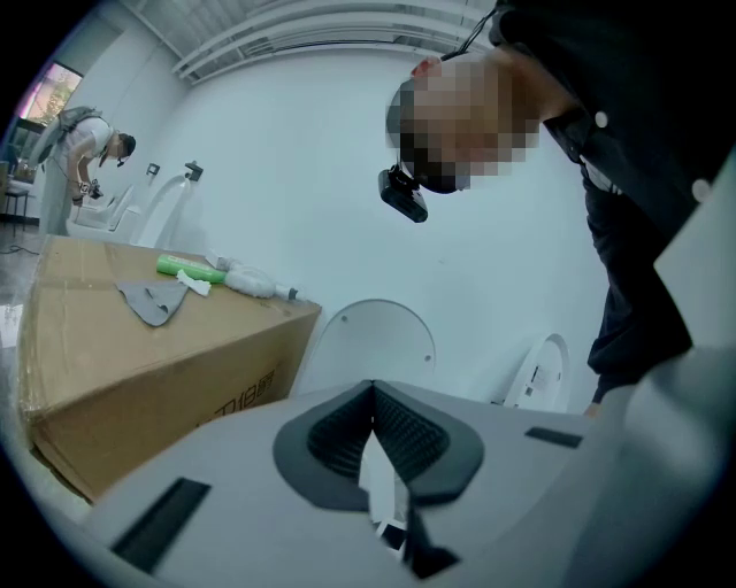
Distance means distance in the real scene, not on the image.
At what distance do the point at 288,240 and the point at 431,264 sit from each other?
0.636 m

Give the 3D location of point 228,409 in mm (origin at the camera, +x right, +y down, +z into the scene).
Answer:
(-346, 277, 311)

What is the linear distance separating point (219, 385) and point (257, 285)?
340 millimetres

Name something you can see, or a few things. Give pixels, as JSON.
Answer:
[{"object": "green bottle", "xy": [191, 269]}, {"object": "grey rag", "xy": [153, 300]}]

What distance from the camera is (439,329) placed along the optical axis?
0.691 meters

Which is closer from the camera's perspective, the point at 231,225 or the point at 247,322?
the point at 247,322

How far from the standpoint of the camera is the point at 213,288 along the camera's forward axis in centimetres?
41.1

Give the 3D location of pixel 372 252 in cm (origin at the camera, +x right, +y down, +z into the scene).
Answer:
(1.0, -18.3, 69.7)

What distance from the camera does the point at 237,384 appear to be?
32.4 centimetres

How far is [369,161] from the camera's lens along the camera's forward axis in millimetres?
685

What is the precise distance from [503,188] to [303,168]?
98.0cm

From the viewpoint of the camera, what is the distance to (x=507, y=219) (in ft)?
2.109

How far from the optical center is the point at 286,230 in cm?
72.6

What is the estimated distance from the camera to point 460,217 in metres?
0.661

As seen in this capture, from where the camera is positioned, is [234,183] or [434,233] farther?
[234,183]

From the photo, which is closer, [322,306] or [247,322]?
[247,322]

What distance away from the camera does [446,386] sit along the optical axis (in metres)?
0.705

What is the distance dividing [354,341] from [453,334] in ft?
1.479
